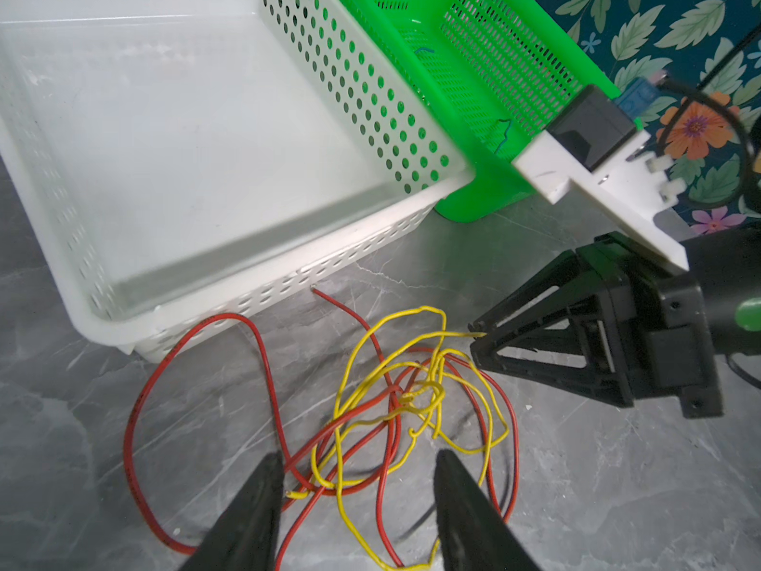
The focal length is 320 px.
Prompt: Move the end effector until it points at the white basket seen at (x=212, y=168) — how far in each direction, sideways and vertical?
Response: Left 5.0 inches; up 1.8 inches

Prompt: Find the depth of the white basket seen at (x=212, y=168).
Response: Approximately 10.6 inches

